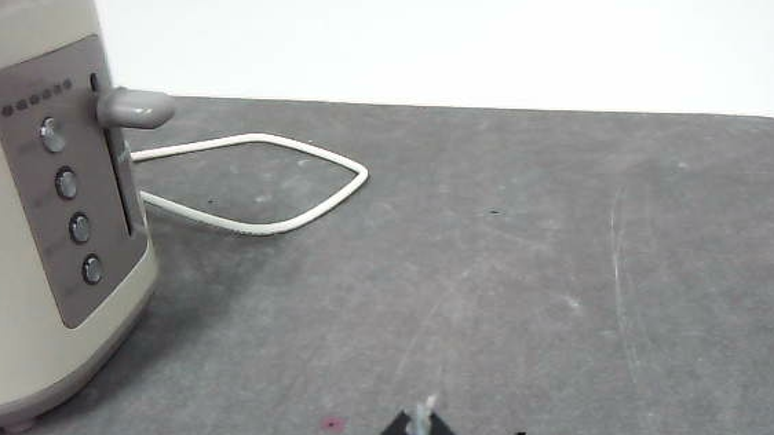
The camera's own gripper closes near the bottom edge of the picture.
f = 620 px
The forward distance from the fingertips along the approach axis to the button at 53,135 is 14.0 cm.
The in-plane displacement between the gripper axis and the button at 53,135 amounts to 14.8 cm to the left and 4.5 cm up.
